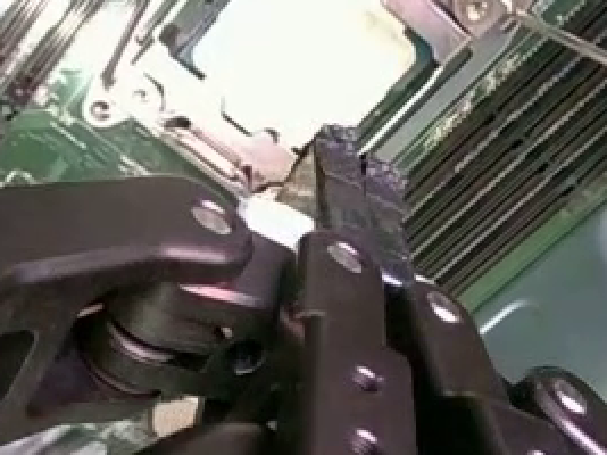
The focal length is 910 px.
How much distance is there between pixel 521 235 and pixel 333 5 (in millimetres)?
85

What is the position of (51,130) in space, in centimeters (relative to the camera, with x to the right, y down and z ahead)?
(-6.6, -2.5, 23.5)

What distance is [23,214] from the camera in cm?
9.4

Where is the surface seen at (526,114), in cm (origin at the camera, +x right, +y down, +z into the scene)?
(5.6, -2.8, 23.3)

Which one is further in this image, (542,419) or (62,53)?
(62,53)

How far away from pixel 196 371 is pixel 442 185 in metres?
0.145

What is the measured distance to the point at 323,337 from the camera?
0.096 metres

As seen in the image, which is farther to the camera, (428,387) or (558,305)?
(558,305)

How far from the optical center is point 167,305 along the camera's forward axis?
0.107 metres

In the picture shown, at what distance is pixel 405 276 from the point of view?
13.0 centimetres

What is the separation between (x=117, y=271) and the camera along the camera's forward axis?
97 mm

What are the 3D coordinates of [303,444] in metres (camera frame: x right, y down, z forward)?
(0.000, 0.019, 0.079)

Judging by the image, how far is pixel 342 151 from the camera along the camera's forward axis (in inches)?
6.34

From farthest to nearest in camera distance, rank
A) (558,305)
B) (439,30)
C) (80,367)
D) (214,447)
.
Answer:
1. (558,305)
2. (439,30)
3. (80,367)
4. (214,447)

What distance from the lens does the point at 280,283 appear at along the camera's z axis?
0.386 feet

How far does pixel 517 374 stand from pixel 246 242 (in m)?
0.142

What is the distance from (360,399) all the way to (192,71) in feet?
0.481

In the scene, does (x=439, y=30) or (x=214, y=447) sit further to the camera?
(x=439, y=30)

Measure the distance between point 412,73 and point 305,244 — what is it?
11.3 centimetres

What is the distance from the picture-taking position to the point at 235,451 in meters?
0.084

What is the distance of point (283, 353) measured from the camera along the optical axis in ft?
0.323

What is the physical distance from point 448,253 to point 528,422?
0.154m

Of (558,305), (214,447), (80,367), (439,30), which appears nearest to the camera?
(214,447)
